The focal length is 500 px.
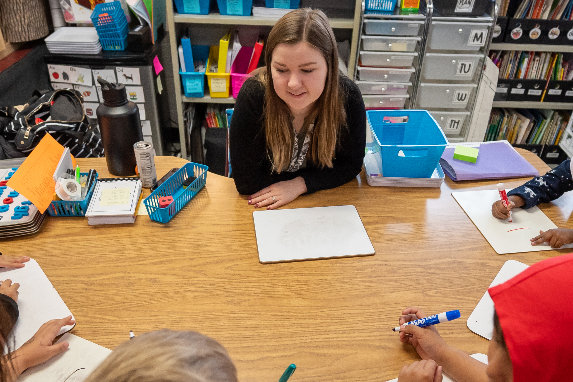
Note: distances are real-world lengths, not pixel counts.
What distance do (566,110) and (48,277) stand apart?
3074 mm

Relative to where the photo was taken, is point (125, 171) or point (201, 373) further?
point (125, 171)

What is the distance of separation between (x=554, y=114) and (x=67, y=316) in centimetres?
301

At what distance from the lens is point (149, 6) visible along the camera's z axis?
8.77ft

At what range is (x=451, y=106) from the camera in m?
2.83

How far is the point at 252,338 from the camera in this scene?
1024 mm

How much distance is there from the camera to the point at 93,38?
2.58m

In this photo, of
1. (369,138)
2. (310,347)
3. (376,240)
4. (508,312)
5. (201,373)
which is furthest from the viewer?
(369,138)

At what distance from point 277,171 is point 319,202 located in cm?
17

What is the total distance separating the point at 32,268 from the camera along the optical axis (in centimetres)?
120

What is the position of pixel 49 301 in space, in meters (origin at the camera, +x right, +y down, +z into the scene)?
(-0.52, 0.25, 1.10)

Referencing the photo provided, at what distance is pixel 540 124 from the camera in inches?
121

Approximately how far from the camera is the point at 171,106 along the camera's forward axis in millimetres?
3097

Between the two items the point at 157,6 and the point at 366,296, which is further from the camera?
the point at 157,6

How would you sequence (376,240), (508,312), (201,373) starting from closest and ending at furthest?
(201,373) → (508,312) → (376,240)

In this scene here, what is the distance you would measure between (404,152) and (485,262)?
1.37 feet

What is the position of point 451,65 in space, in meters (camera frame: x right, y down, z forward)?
(0.88, -0.65, 2.68)

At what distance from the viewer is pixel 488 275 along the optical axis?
1.21m

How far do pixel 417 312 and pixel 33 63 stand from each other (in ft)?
7.61

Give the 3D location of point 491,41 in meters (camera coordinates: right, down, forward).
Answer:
(1.12, -0.81, 2.77)

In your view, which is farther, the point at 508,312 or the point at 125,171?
the point at 125,171

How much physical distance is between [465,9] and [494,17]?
169 mm

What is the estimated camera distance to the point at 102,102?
2022 millimetres
